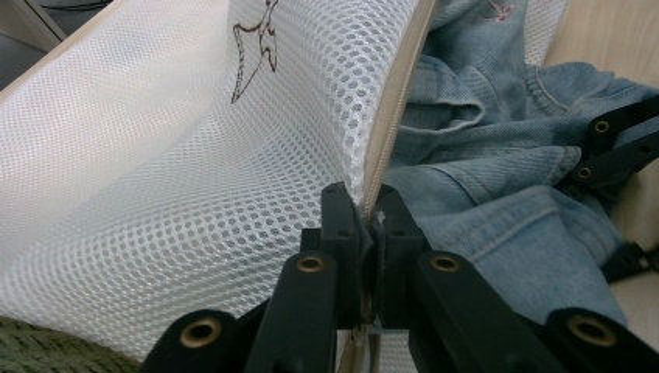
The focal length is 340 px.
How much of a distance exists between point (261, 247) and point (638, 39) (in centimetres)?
36.7

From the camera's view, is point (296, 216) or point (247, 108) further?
point (247, 108)

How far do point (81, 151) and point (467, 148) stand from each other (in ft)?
0.990

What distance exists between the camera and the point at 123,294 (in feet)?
0.383

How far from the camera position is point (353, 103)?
0.103 metres

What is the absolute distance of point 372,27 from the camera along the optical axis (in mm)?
114

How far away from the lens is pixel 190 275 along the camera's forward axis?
0.110 metres

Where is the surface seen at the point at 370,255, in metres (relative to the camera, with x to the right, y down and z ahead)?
(0.011, 0.017, 0.084)

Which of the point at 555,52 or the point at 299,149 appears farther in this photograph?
the point at 555,52

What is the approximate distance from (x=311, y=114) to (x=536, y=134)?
0.157 meters

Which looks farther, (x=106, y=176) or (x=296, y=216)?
(x=106, y=176)

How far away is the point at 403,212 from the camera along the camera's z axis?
0.286 feet

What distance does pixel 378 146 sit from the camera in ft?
0.327

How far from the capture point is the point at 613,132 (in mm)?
200

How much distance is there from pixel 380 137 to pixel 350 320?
5.2 cm

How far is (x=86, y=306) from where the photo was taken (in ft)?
0.400

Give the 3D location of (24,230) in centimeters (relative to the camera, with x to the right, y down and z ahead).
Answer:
(-22.4, 3.3, 24.7)
